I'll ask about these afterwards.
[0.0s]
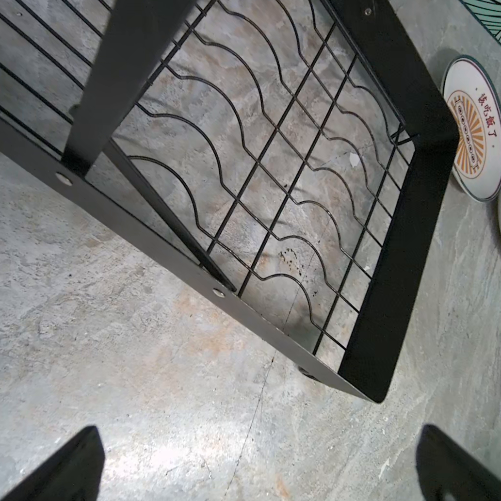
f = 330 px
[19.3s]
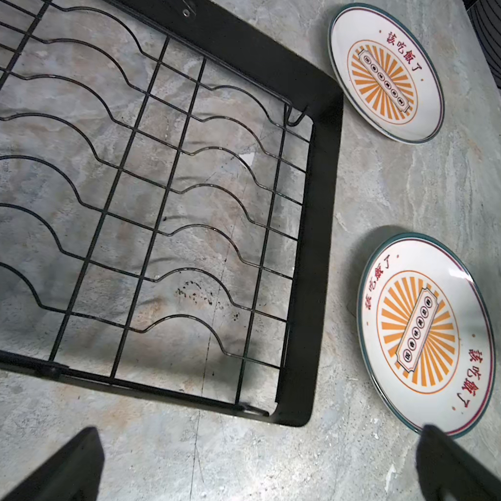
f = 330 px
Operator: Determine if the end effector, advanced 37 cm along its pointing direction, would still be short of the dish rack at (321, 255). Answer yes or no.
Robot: no
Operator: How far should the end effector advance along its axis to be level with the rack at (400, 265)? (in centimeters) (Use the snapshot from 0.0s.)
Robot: 19.9 cm
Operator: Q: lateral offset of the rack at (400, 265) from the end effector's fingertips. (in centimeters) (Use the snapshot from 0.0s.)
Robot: right by 13.2 cm
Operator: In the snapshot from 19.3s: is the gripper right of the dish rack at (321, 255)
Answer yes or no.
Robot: no
